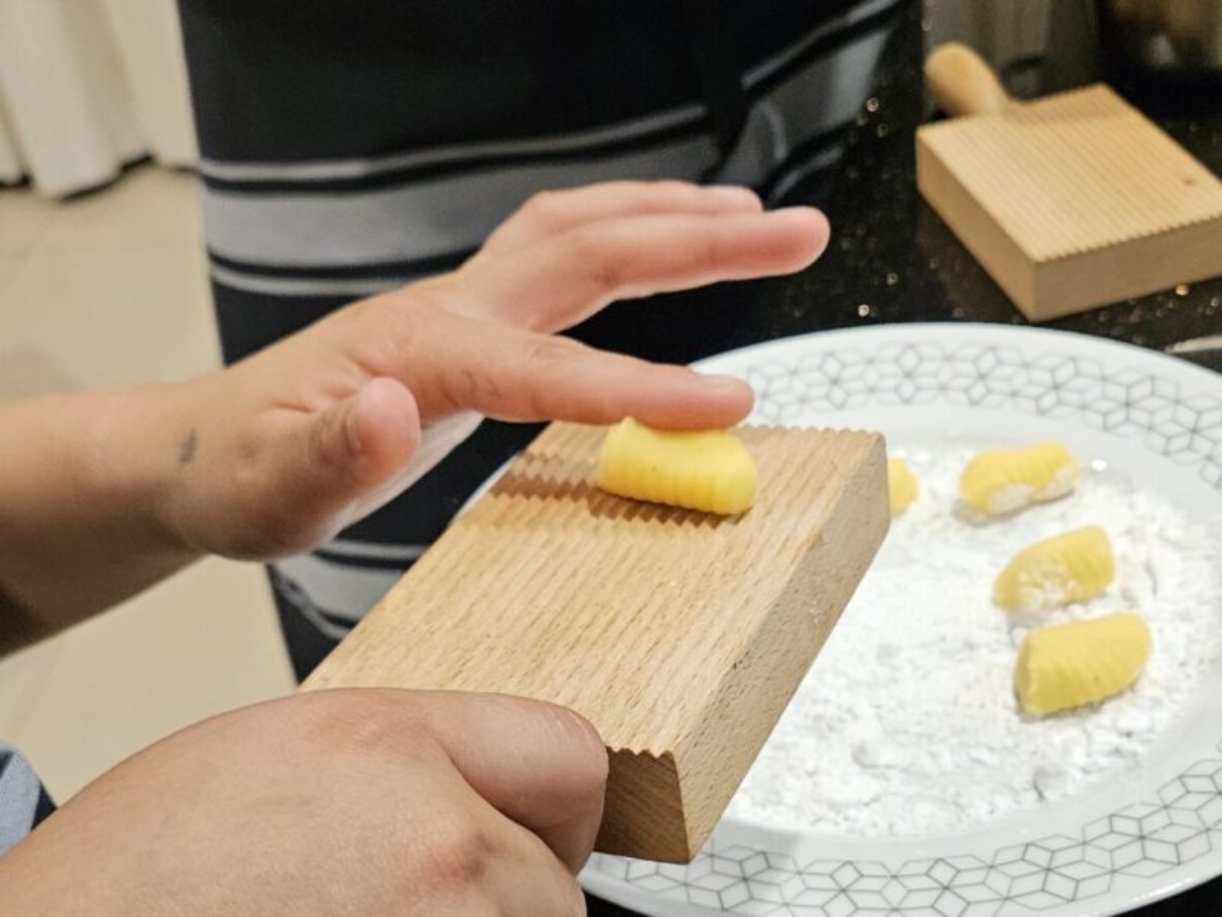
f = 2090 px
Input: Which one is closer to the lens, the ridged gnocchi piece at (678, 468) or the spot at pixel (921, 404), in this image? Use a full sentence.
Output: In the comparison between the ridged gnocchi piece at (678, 468) and the spot at pixel (921, 404), the closer to the camera is the ridged gnocchi piece at (678, 468).
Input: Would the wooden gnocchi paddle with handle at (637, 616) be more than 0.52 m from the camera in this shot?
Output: no
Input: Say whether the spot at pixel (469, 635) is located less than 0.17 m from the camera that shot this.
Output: no
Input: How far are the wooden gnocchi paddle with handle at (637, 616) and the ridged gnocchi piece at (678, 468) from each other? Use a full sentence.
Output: The straight-line distance between the wooden gnocchi paddle with handle at (637, 616) and the ridged gnocchi piece at (678, 468) is 0.039 m.
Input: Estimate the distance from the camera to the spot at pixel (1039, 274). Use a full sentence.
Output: The depth at the spot at pixel (1039, 274) is 0.588 m.
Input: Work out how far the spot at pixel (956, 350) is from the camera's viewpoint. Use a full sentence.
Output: The range from the camera to the spot at pixel (956, 350) is 0.564 m.
